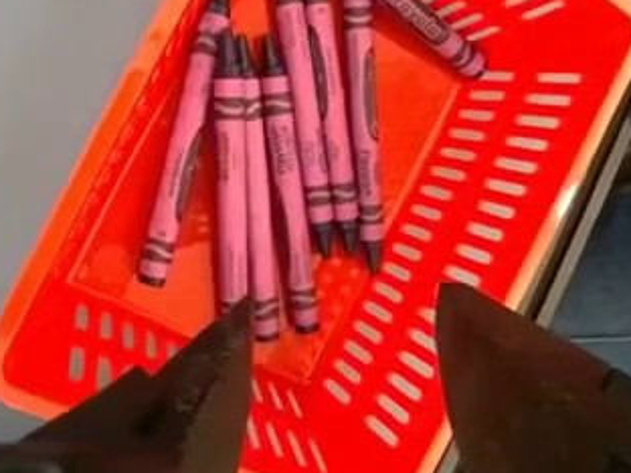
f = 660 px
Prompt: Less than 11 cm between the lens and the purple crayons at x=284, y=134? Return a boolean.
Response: False

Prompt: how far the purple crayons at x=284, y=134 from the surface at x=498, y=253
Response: About 6.8 cm.

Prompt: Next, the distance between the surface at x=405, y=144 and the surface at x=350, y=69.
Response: About 3.3 cm.

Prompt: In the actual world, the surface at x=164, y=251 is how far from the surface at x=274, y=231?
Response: About 3.5 cm.

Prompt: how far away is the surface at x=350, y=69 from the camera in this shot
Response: About 19.9 cm.

